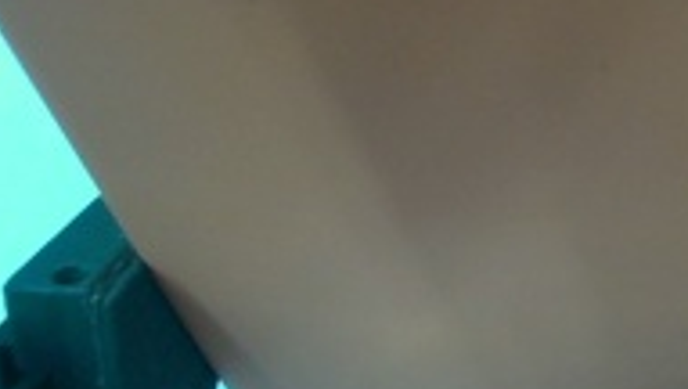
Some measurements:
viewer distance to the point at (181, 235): 2.6 in
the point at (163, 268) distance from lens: 2.8 in
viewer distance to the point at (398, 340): 2.9 in
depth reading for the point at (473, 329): 2.7 in
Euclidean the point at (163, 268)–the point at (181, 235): 0.3 in
